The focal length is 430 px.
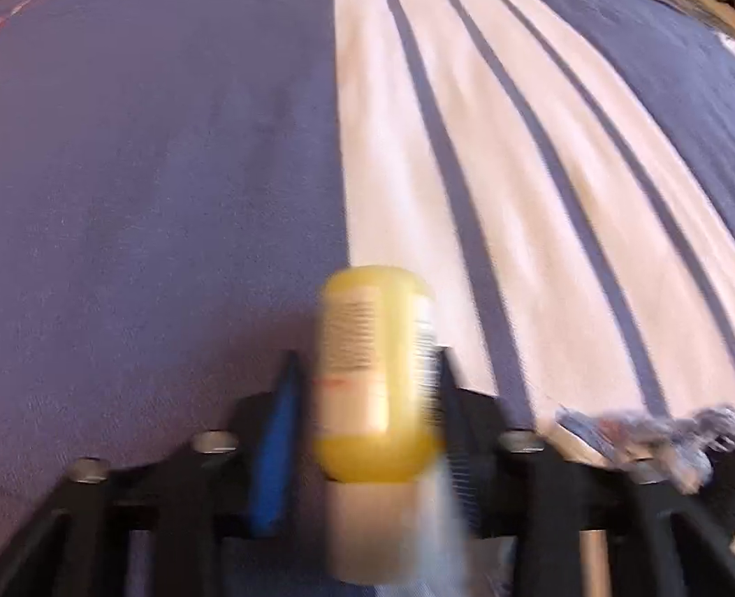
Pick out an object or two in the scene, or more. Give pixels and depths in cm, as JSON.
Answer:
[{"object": "striped bedspread", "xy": [89, 187], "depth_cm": 15.6}, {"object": "yellow bottle", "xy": [374, 384], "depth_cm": 9.9}, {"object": "crumpled blue-white wrapper", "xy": [647, 431], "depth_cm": 11.7}]

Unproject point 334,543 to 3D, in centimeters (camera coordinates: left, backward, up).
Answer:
(0.8, -8.8, -5.7)

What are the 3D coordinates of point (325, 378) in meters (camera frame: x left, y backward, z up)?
(0.010, -0.103, -0.020)

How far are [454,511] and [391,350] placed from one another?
50mm

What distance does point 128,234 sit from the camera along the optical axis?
145 millimetres

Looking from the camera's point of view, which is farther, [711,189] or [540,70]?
[540,70]

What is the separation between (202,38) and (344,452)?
268mm

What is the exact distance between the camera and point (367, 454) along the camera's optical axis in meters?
0.09

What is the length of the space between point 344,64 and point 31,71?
9.34 inches

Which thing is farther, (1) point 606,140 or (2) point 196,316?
(1) point 606,140

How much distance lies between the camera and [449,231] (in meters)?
0.16

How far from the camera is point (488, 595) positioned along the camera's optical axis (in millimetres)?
94

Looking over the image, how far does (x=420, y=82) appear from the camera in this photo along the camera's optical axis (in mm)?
214

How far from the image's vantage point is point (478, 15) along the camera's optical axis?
0.28 m

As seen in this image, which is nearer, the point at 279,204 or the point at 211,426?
the point at 211,426

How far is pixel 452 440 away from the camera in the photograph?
86 millimetres

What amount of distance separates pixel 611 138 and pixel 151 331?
0.784 ft

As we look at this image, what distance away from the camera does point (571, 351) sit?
0.443 feet
